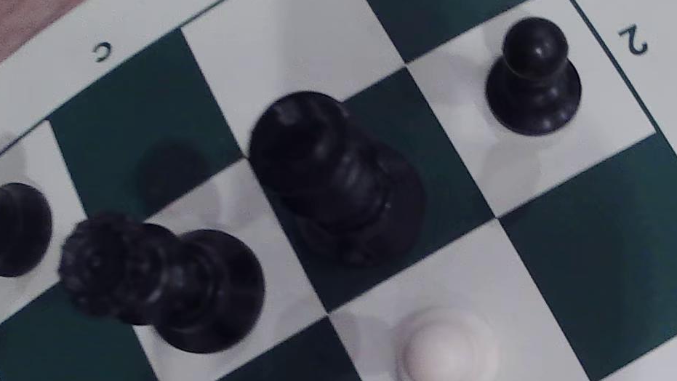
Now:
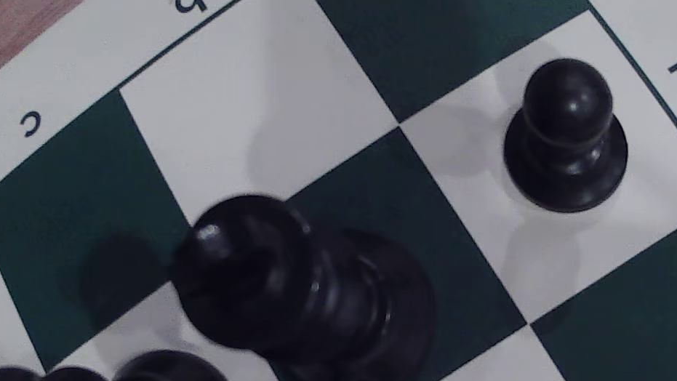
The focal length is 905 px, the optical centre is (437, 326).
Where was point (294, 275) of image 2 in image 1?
[335, 146]
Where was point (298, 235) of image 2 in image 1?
[340, 118]
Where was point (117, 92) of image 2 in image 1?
[179, 30]
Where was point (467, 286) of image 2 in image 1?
[451, 188]
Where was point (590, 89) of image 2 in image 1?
[552, 39]
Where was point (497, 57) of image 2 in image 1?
[484, 18]
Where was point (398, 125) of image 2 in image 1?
[405, 65]
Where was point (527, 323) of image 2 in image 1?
[495, 217]
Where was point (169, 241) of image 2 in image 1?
[216, 147]
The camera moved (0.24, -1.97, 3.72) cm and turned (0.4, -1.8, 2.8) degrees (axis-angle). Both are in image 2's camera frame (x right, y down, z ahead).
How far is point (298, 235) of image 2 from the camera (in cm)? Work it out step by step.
Match in image 1: (340, 118)
Lens distortion: too large to triangulate
Depth ≈ 8.8 cm
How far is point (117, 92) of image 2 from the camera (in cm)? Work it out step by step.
Match in image 1: (179, 30)
Lens distortion: too large to triangulate
Depth ≈ 14.5 cm
